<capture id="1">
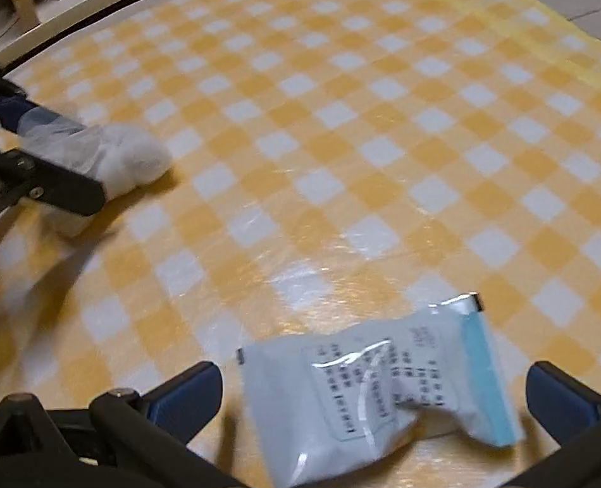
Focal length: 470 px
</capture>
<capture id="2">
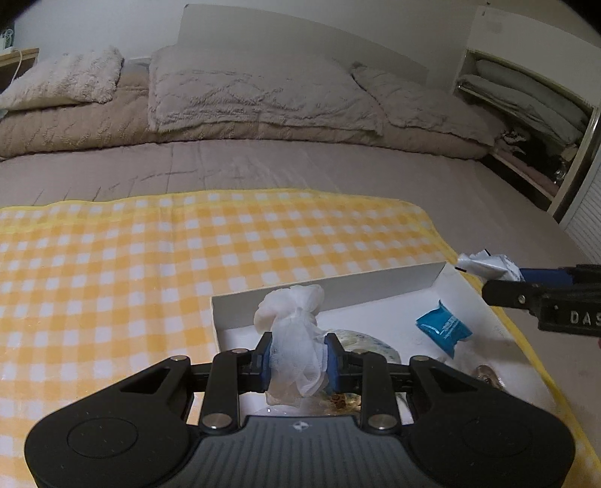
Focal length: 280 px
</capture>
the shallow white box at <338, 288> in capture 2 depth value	11.6 inches
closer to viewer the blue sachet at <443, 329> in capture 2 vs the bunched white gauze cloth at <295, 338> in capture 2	the bunched white gauze cloth
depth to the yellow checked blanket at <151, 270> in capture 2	11.8 inches
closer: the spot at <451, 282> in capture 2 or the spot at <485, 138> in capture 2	the spot at <451, 282> in capture 2
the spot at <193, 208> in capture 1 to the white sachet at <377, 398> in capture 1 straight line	5.4 inches
